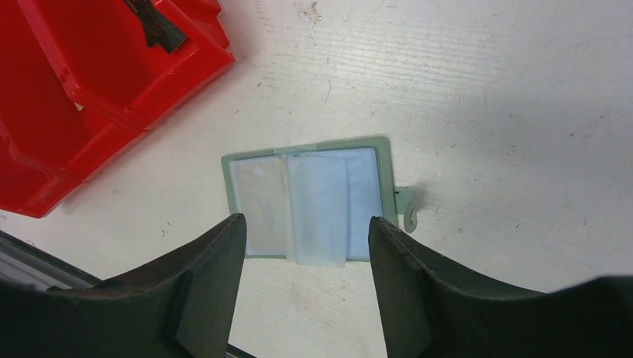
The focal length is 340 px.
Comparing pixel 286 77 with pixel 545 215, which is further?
pixel 286 77

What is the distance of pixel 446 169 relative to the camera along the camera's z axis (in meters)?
0.250

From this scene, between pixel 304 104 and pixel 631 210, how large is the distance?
23.6 centimetres

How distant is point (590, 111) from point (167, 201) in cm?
37.9

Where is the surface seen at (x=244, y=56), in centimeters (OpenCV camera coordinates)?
(-6.3, -10.8, 29.5)

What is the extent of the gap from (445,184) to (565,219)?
3.15 inches

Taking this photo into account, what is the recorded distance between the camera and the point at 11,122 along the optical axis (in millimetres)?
328

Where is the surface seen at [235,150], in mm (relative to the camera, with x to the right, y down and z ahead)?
(-78, -27, 322)

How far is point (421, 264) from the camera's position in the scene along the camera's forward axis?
0.288ft

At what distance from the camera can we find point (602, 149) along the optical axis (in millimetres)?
211

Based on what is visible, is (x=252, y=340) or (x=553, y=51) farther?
(x=252, y=340)

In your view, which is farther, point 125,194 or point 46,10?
point 125,194

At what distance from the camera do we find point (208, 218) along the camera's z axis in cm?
35.2

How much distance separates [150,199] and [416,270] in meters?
0.366

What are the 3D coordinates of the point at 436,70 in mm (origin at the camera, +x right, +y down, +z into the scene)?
(85, -77, 238)

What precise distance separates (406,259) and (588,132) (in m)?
0.197

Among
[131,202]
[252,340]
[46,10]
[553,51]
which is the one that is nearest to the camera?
[553,51]

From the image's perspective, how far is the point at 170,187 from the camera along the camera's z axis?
365 millimetres

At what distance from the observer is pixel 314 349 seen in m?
0.335

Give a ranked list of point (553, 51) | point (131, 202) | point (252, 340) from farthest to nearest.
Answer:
point (131, 202) > point (252, 340) > point (553, 51)

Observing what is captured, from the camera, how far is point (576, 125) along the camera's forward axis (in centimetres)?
21.4

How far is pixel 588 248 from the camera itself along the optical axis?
22.5cm

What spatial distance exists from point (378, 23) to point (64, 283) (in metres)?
0.554
